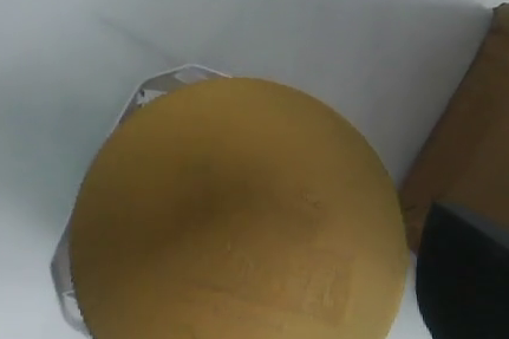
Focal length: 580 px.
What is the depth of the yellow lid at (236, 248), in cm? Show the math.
Real size ≈ 9.2 cm
Edge pixels: (70, 248), (406, 248)
Size in pixels = 406 − 70 = 336 px
Distance from the camera = focal length × real size / size in pixels = 580 × 9.2 / 336 = 15.9 cm
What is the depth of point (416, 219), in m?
0.294
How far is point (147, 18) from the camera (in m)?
0.333
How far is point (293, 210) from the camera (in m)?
0.160
